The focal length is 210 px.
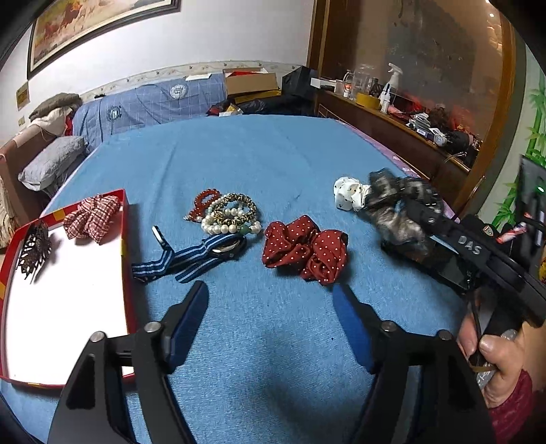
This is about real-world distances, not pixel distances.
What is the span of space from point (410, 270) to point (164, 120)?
1.71 metres

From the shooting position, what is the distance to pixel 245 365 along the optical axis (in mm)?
146

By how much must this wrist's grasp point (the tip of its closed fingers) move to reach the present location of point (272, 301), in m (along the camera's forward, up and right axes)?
(0.063, -0.036, 0.001)

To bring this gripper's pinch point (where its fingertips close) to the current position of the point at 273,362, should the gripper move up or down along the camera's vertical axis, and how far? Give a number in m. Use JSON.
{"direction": "down", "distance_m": 0.077}

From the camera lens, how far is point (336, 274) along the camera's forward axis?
185mm

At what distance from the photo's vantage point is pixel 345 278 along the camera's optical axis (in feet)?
0.71

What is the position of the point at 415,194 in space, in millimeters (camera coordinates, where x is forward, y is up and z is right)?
(176, 35, 148)

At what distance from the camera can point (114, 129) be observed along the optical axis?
120.0 centimetres

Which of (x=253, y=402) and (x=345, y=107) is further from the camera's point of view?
(x=345, y=107)

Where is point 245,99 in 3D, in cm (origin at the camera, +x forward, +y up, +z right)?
(119.0, 85.4, -17.3)

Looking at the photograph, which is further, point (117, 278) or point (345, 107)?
point (345, 107)

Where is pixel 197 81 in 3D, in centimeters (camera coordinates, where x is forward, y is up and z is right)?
(126.8, 114.4, -57.5)

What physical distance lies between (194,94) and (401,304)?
5.644 feet

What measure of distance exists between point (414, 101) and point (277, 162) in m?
0.87

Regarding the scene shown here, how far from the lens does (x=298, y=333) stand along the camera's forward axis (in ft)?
0.56

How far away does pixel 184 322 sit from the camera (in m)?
0.08

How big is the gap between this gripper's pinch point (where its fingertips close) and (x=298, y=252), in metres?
0.08

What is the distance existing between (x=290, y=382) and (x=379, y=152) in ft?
1.94

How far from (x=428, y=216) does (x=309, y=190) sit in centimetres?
20.6

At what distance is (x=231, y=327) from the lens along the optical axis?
170mm

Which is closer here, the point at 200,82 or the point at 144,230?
the point at 144,230

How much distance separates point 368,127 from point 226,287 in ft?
2.82

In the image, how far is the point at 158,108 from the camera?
1.25 metres

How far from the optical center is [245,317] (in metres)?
0.18

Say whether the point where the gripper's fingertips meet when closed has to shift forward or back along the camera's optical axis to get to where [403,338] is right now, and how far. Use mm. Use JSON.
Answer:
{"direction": "back", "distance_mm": 69}

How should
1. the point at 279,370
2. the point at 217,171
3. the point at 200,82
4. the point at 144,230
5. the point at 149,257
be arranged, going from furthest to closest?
1. the point at 200,82
2. the point at 217,171
3. the point at 144,230
4. the point at 149,257
5. the point at 279,370

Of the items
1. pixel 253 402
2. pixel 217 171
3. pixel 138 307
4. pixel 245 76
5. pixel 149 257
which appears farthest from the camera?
pixel 245 76
